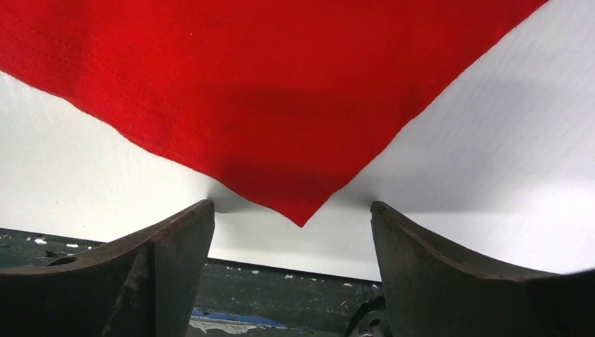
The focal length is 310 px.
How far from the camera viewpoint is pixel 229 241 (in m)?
0.170

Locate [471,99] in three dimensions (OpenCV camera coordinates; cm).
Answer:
(6.3, -2.6, 11.4)

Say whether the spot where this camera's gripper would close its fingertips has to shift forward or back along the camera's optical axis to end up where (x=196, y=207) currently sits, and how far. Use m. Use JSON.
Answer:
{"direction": "back", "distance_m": 0.021}

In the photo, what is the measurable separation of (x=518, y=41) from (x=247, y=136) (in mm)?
103

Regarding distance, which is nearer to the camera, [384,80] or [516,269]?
[516,269]

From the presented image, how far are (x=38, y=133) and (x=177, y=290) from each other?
9.2 cm

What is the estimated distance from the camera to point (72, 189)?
0.480 ft

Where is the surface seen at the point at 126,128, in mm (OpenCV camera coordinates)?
(-72, -16, 124)

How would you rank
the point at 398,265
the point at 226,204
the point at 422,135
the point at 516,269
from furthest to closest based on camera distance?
1. the point at 226,204
2. the point at 422,135
3. the point at 398,265
4. the point at 516,269

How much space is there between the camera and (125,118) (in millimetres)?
121

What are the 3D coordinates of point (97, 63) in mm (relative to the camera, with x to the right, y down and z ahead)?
(-73, -37, 107)

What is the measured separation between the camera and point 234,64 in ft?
0.350

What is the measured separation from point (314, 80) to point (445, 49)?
0.149 feet

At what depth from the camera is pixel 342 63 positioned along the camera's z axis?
106mm

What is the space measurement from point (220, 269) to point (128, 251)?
0.371 ft

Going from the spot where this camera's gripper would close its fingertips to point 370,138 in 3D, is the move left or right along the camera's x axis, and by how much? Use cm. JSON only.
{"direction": "right", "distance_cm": 3.4}

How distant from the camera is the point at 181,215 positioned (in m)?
0.115

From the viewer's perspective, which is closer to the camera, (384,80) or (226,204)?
(384,80)

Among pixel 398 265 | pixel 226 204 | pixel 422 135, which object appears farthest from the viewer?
pixel 226 204

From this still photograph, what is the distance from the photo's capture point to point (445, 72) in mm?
107

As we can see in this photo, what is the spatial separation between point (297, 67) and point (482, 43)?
0.206ft

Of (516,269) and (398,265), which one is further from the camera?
(398,265)

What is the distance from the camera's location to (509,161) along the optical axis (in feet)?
0.431

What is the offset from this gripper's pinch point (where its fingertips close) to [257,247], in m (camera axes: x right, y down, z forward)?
(-0.020, 0.027, 0.024)

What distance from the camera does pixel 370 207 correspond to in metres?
0.151

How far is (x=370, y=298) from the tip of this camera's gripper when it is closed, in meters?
0.101

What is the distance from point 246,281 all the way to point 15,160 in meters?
0.134
